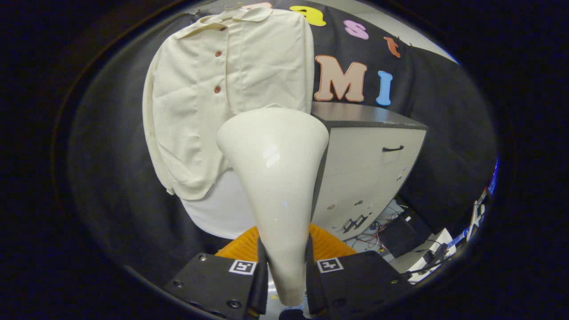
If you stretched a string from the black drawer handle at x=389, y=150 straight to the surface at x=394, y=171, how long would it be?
That's roughly 16.5 centimetres.
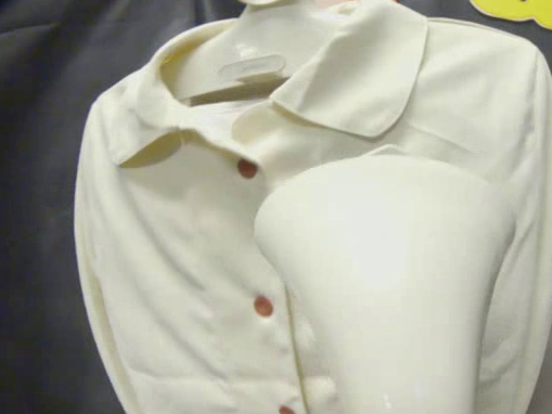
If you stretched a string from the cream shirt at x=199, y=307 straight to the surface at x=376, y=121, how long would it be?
That's roughly 18.2 centimetres.
